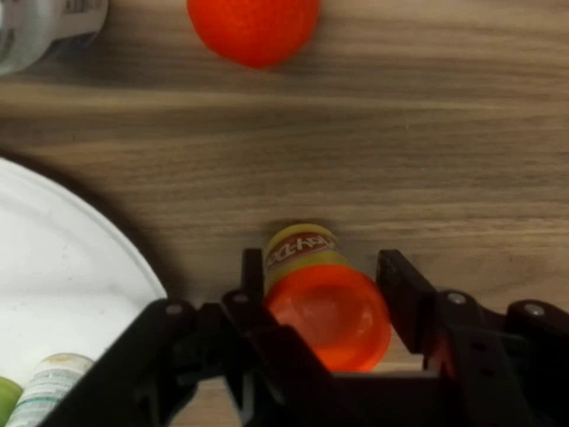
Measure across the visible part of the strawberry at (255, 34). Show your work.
Real span: about 3.8 cm
Opposite edges: (198, 34), (312, 34)
Span in the image = 312 - 198 = 114 px
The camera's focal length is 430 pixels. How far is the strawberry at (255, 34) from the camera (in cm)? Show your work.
Distance from the camera = focal length * real span / span in the image = 430 * 3.8 / 114 = 14.3 cm
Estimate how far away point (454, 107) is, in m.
0.19
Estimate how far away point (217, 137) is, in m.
0.20
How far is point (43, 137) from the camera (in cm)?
19.2
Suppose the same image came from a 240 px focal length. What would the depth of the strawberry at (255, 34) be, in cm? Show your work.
Distance from the camera = focal length * real span / span in the image = 240 * 3.8 / 114 = 8.0 cm
